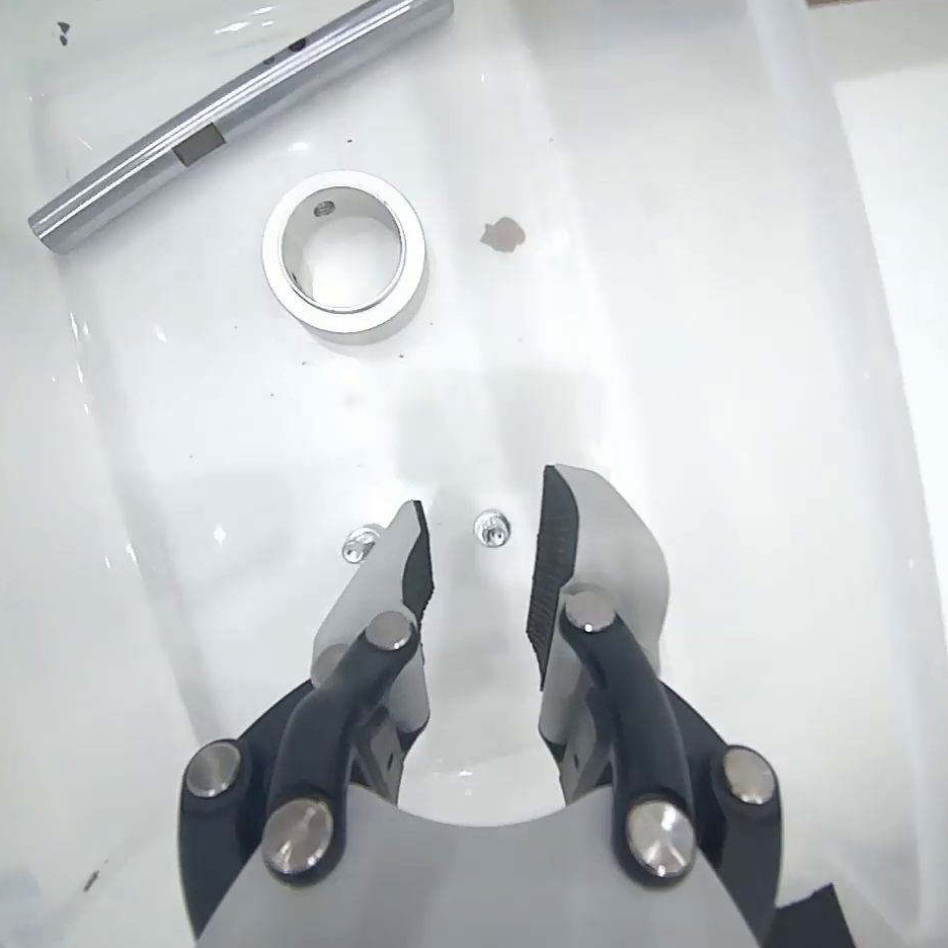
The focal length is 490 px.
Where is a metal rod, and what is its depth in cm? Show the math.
Location: (240, 112)
Endpoints: (226, 84), (253, 129)
Span in the image = √((253 − 226)² + (129 − 84)²) = 52 px
Physical span ≈ 1.5 cm
Depth = focal length × physical span / span in the image = 490 × 1.5 / 52 = 14.1 cm
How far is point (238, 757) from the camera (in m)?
0.069
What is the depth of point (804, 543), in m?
0.177
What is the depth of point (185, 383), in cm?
16.2
